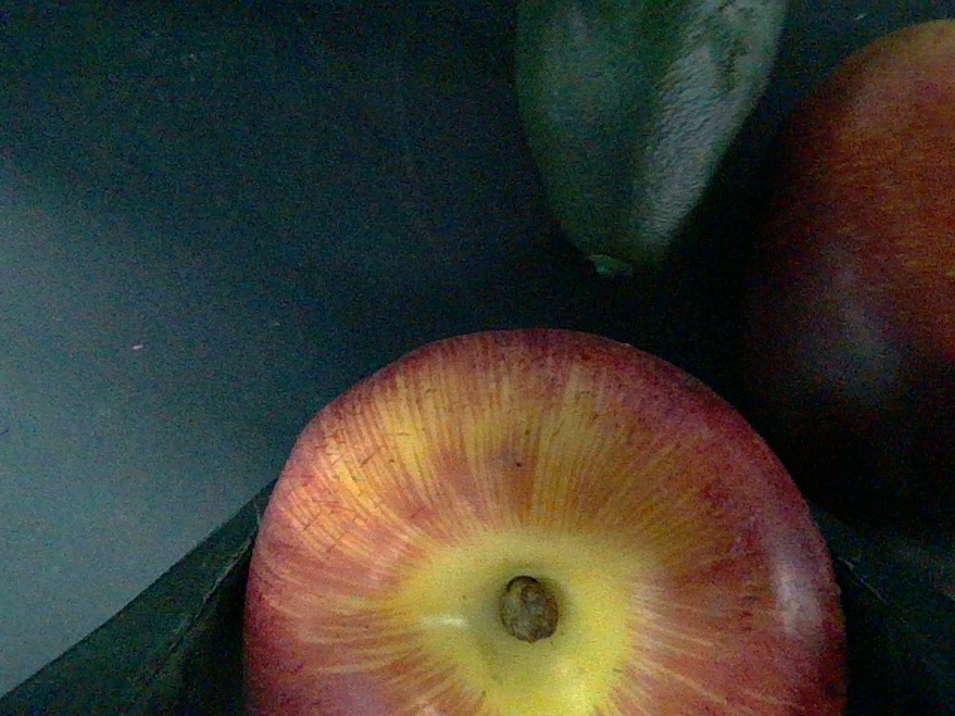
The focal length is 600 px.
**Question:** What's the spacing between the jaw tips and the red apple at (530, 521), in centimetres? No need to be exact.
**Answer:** 4 cm.

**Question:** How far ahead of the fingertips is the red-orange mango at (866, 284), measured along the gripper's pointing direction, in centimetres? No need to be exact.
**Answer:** 1 cm.

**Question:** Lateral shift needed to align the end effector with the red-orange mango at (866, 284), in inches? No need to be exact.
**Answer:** Right 2 in.

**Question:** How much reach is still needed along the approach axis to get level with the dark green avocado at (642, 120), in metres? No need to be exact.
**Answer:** 0.03 m.

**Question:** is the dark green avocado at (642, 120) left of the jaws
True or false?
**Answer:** False.

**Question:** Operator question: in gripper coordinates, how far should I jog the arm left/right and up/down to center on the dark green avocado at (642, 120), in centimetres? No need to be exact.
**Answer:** Right 2 cm / up 6 cm.

